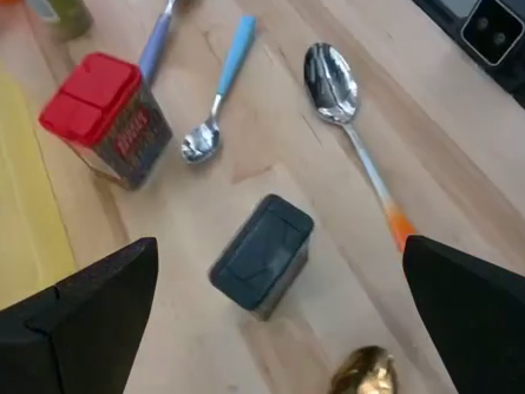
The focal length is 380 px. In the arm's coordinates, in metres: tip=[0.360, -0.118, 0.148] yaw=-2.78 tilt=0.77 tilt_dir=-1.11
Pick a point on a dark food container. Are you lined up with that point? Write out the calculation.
Dark food container: at (257, 268)
Where the gripper would land, going straight down: (286, 312)
Error right in the picture ≈ -0.012 m
Error up in the picture ≈ 0.013 m
Picture right, in the arm's axes = (cos(yaw), sin(yaw)) = (cos(-2.78), sin(-2.78)) = (-0.935, -0.354)
Picture up, in the arm's axes = (-sin(yaw), cos(yaw)) = (0.354, -0.935)
Move = error right × picture right + error up × picture up = -0.012 × (-0.935, -0.354) + 0.013 × (0.354, -0.935) = (0.016, -0.008) m
Target = tip + move = (0.360, -0.118) + (0.016, -0.008) = (0.376, -0.126) m
Length of the move = √(0.016² + (-0.008)²) = 0.018 m
Lined up (within 0.02 m)? 0.018 < 0.02, so yes
